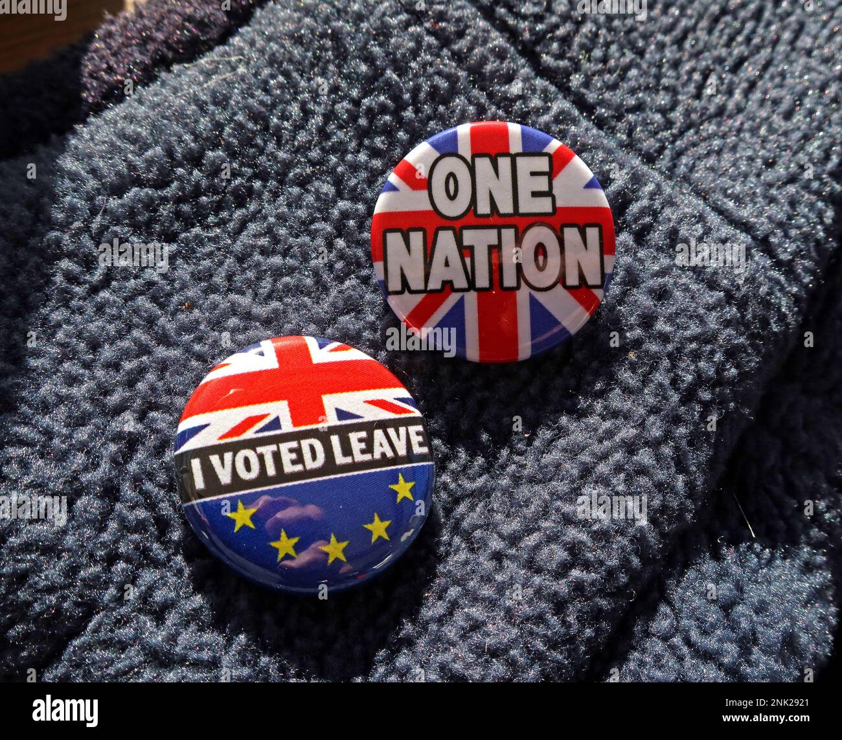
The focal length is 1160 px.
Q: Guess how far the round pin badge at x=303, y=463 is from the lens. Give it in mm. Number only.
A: 109
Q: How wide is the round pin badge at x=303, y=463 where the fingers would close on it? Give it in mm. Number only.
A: 25
